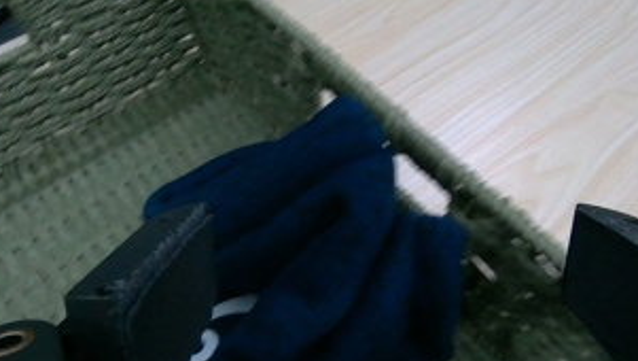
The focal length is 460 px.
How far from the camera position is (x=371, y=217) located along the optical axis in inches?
6.10

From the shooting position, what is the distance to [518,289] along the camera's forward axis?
165 millimetres

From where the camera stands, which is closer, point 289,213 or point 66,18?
point 289,213

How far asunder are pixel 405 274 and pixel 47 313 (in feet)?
0.678

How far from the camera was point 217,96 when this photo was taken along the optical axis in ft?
1.086

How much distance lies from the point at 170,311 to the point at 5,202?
0.276 meters

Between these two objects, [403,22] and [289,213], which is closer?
[289,213]

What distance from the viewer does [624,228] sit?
3.07 inches

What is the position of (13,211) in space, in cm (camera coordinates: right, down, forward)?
(-18.6, 1.9, 29.1)

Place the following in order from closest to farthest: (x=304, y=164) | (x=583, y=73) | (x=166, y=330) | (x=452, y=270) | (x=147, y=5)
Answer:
1. (x=166, y=330)
2. (x=452, y=270)
3. (x=304, y=164)
4. (x=147, y=5)
5. (x=583, y=73)

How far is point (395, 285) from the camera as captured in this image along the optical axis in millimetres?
154

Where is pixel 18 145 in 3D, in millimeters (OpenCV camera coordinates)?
(-191, -22, 306)

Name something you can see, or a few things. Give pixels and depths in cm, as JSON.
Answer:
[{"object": "navy cloth", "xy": [325, 264], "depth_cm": 15.5}]

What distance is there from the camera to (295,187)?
17.3 cm

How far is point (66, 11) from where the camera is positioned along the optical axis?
271 millimetres

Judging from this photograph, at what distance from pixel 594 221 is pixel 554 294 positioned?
0.249ft

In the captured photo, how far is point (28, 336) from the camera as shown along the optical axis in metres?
0.064

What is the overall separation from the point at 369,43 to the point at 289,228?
23.4 centimetres
